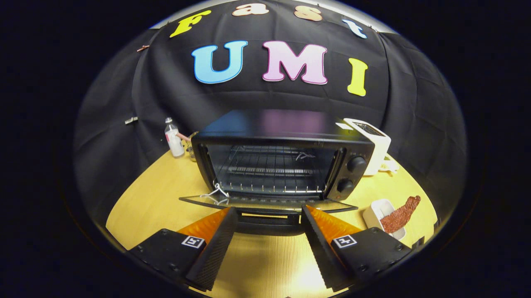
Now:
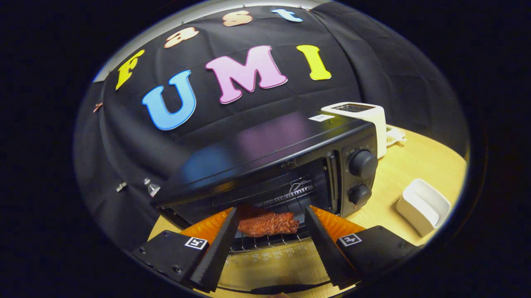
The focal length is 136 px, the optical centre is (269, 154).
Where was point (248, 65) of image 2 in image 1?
[300, 57]
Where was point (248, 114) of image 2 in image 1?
[281, 97]
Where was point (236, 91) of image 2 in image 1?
[280, 74]
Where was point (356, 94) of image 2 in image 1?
[378, 119]
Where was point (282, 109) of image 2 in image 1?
[311, 104]
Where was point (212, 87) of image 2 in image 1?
[260, 63]
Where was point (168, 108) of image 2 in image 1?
[213, 65]
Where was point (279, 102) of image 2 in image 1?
[311, 97]
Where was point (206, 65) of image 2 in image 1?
[264, 43]
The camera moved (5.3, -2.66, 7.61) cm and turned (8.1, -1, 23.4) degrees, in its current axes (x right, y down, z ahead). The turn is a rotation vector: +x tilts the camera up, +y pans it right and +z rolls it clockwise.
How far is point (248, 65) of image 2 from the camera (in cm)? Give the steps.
Same point in image 1: (300, 57)
Lens distortion: too large to triangulate
Estimated depth: about 53.8 cm
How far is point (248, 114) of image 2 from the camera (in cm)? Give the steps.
Same point in image 1: (281, 97)
Lens distortion: too large to triangulate
Estimated depth: about 62.3 cm
